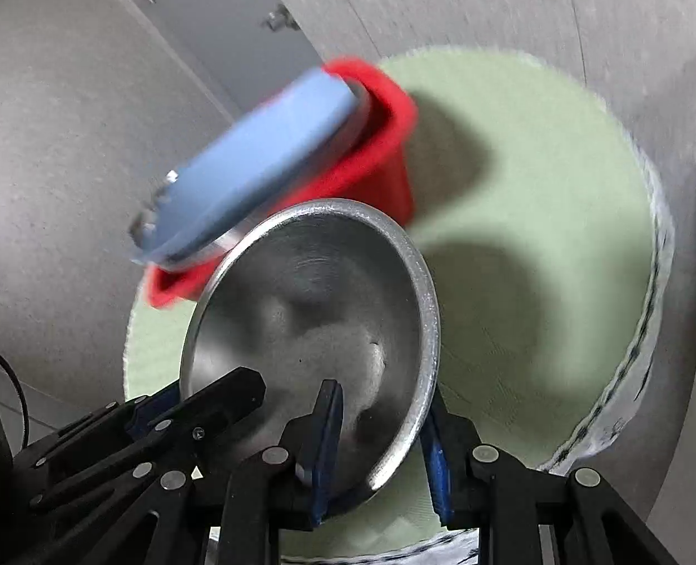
**Question:** I'd like the distance from the camera to the spot at (x=94, y=174). (Unit: centimeters)
**Answer:** about 127 cm

**Question:** Q: distance between the spot at (x=94, y=174) and the spot at (x=615, y=175)? (Unit: centimeters)
**Answer:** about 184 cm

**Question:** How much distance separates the camera from the spot at (x=314, y=62)? (Unit: centimeters)
**Answer:** about 111 cm

**Question:** What depth would a depth sensor at the camera report for the spot at (x=141, y=345)? (Unit: centimeters)
**Answer:** about 38 cm

